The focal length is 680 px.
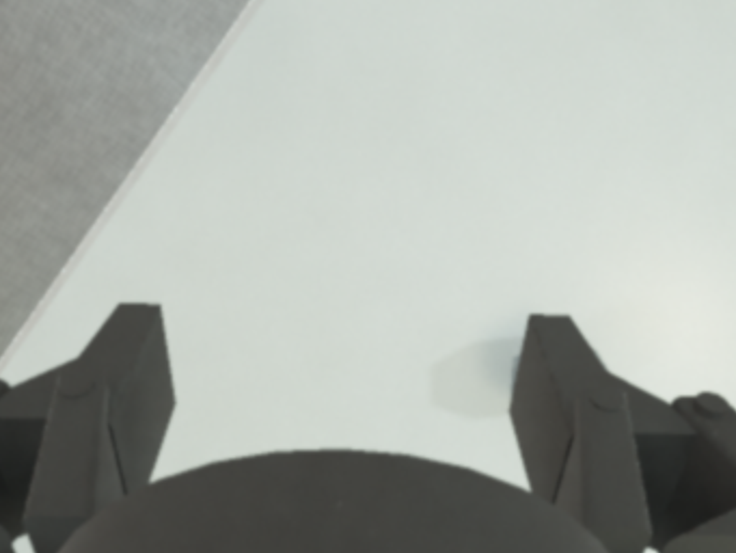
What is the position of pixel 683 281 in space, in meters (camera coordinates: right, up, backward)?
(0.090, -0.002, -0.197)

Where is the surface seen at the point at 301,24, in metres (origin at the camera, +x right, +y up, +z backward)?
(-0.015, 0.056, -0.157)

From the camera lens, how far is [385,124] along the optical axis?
6.65 inches

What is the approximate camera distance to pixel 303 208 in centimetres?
17.8

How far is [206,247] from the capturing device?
0.595 feet

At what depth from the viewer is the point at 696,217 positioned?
0.615 feet

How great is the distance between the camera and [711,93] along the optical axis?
17.1 centimetres

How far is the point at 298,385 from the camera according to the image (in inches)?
8.08

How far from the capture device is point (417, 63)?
0.16m

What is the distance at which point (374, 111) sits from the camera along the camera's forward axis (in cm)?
16.7

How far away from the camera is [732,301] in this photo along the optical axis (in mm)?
202

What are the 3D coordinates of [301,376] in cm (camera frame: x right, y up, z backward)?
(-2.0, -3.0, -20.4)
